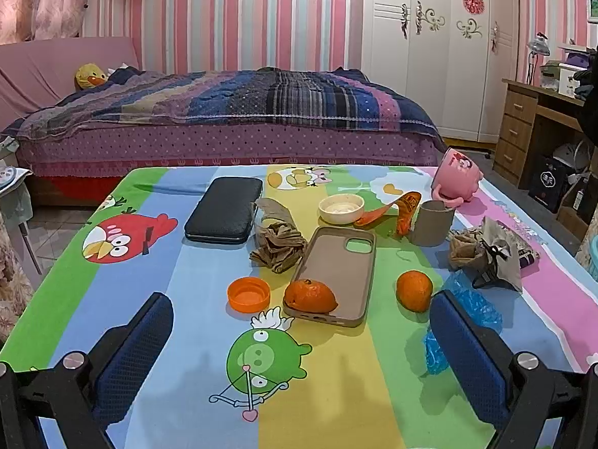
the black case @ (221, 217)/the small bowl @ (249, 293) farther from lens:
The black case
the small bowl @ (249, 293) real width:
4.1 cm
